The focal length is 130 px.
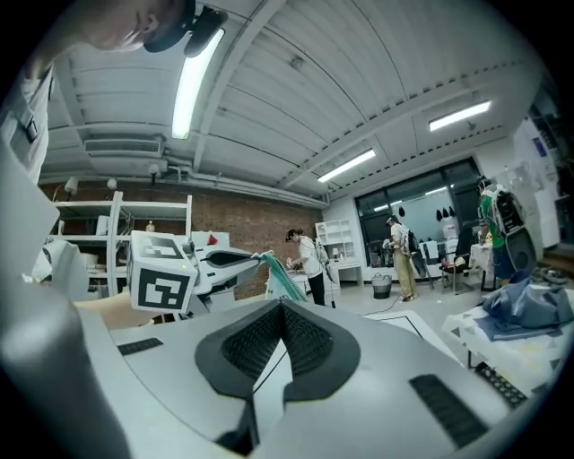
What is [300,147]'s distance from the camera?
210.1 centimetres

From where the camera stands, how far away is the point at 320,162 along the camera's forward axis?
7.427 ft

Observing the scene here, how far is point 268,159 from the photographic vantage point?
2314 mm

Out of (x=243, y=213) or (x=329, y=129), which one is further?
(x=243, y=213)

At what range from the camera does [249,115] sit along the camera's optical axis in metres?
1.40

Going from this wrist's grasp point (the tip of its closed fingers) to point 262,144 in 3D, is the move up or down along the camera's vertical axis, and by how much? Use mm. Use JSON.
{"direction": "up", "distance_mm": 1497}

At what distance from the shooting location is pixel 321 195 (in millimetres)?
4125

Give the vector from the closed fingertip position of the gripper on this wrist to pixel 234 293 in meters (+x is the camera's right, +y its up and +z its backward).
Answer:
(-0.874, -1.038, -2.145)

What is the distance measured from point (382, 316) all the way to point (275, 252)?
2.60 metres

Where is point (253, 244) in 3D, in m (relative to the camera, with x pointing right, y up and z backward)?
(-0.607, -0.225, -2.695)

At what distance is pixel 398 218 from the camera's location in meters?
2.89

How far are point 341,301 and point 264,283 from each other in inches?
62.62

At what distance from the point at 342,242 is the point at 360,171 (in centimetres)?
187.0

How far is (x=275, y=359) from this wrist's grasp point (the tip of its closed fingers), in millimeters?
410

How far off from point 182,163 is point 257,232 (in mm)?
1878

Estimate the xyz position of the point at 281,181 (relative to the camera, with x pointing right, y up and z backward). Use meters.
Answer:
(-0.053, 1.237, -3.113)

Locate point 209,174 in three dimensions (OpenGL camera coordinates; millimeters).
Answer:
(-1501, 1198, -2426)

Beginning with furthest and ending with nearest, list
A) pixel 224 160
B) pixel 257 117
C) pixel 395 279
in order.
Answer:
1. pixel 395 279
2. pixel 224 160
3. pixel 257 117

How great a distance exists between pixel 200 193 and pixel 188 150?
30.85 inches

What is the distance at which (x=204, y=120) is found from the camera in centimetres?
115.1

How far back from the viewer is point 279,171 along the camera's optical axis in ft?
9.02

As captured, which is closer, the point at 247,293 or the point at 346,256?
the point at 247,293

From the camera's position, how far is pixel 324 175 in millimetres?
2429

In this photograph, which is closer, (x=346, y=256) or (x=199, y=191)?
(x=199, y=191)

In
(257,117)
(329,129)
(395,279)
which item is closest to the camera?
(257,117)

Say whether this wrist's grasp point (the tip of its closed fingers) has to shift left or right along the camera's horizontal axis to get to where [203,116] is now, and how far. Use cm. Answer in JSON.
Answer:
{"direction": "left", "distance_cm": 100.3}

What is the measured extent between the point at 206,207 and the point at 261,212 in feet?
3.76
